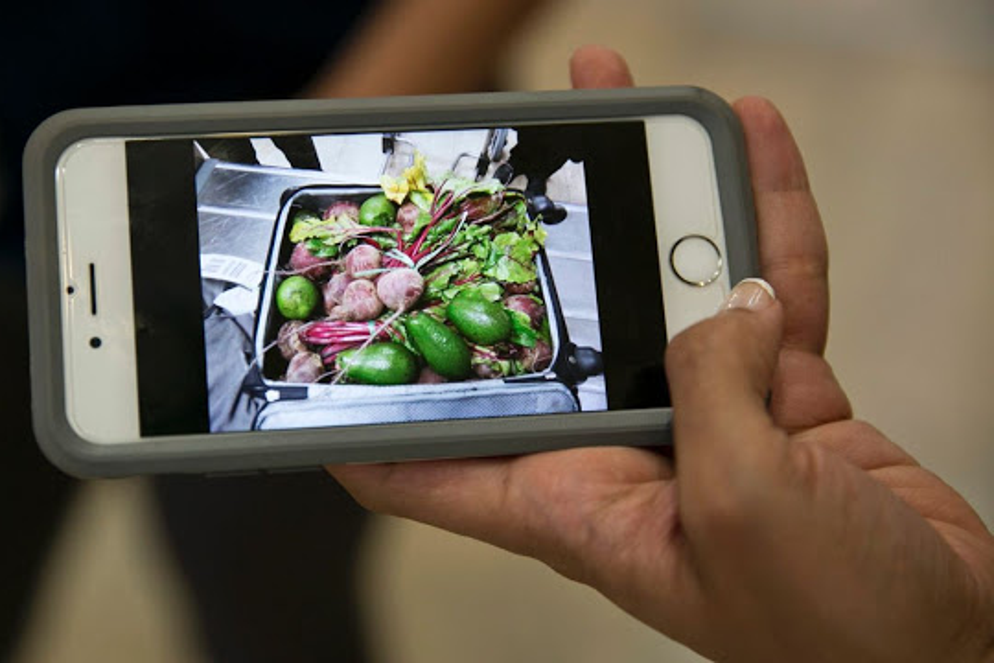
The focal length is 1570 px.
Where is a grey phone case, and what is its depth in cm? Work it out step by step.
Pixel: (345, 120)
Opposite edges: (30, 330), (748, 209)
Span in pixels = √((748 - 30)² + (330 - 209)²) = 728 px
Physical span ≈ 14.5 cm
Depth = focal length × physical span / span in pixels = 1570 × 14.5 / 728 = 31.3 cm
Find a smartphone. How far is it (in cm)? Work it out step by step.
Pixel: (372, 277)
Opposite edges: (35, 310), (753, 232)
Span in pixels = √((753 - 35)² + (310 - 232)²) = 722 px
Physical span ≈ 14.6 cm
Depth = focal length × physical span / span in pixels = 1570 × 14.6 / 722 = 31.7 cm
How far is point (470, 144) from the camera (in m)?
0.324
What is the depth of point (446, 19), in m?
0.352
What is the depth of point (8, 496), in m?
0.386
